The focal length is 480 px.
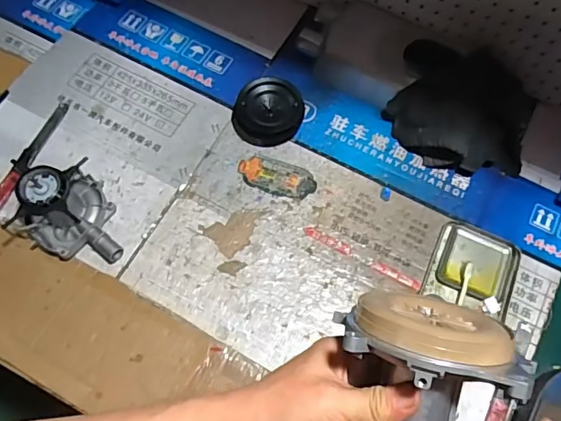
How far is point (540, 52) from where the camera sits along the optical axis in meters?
0.716

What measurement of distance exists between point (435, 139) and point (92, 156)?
1.810 ft

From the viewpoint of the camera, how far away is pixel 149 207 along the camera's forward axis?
763mm

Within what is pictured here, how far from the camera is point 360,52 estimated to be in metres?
0.752

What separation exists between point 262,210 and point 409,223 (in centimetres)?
22.8

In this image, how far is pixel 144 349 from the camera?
2.188 feet

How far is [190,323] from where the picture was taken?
677 millimetres

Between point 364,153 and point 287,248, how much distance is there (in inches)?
7.98

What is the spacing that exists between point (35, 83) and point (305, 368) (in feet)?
2.637

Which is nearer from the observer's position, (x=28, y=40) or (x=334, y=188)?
(x=334, y=188)

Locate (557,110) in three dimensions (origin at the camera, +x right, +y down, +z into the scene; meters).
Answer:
(0.463, -0.167, 0.777)

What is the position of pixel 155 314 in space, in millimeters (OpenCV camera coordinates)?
(-178, 148, 688)

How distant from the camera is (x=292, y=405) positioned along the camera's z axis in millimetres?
287

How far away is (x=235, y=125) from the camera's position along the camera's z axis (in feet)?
2.621

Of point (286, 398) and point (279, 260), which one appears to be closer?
point (286, 398)

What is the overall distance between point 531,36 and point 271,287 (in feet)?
1.772

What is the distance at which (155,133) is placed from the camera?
814mm

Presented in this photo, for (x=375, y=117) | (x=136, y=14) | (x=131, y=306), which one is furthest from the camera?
(x=136, y=14)

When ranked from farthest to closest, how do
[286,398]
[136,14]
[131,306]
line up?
[136,14], [131,306], [286,398]

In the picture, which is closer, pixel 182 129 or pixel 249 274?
pixel 249 274

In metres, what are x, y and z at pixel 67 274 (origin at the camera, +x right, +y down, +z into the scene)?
(-0.318, 0.096, 0.732)

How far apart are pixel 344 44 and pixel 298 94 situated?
110 millimetres

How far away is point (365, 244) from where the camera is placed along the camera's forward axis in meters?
0.714
